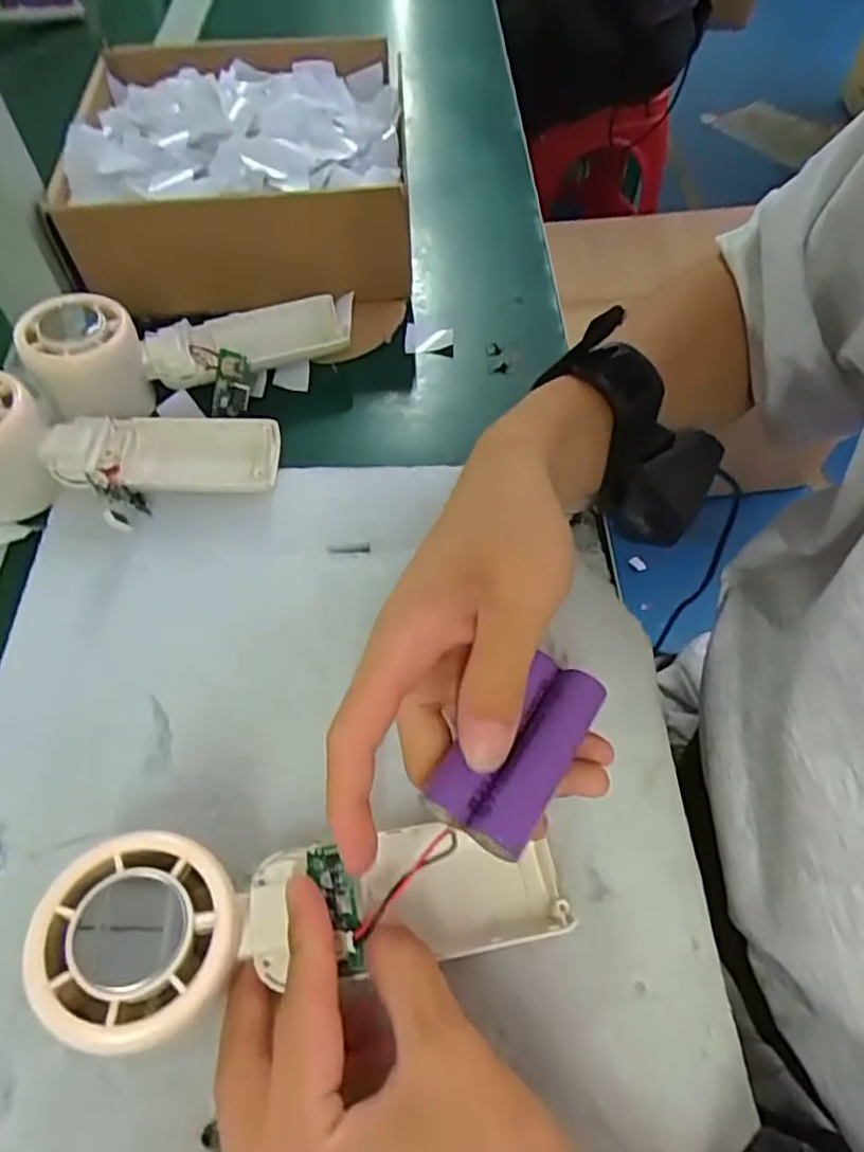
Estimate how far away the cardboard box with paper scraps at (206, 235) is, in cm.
46.0
